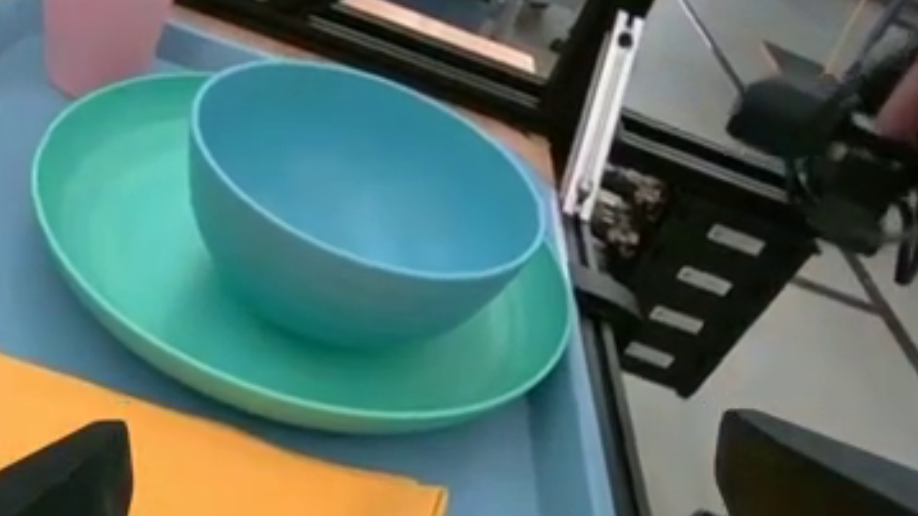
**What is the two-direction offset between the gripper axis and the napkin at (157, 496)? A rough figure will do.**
72 mm to the left, then 100 mm down

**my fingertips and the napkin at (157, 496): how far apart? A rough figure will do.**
185 mm

